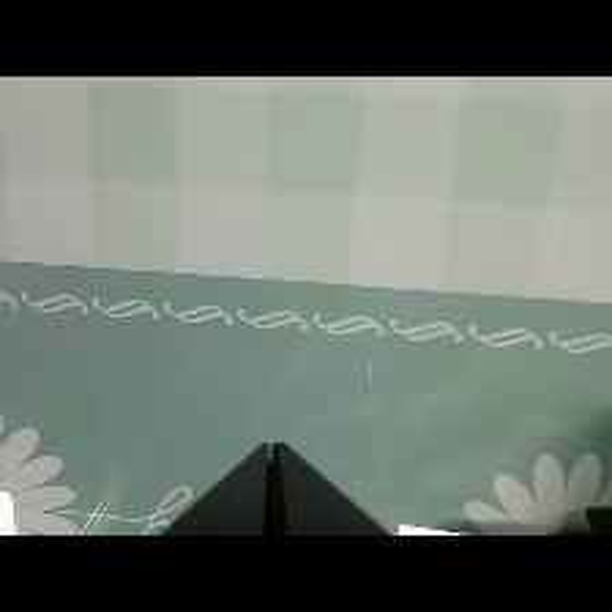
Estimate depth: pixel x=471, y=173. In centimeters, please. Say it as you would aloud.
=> twenty-eight centimetres
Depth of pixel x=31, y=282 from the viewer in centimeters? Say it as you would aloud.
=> thirty-one centimetres
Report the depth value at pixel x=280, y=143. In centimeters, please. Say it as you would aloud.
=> twenty-eight centimetres
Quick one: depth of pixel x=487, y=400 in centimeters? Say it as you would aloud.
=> thirty-one centimetres
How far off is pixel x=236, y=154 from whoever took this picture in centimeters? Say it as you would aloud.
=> twenty-eight centimetres
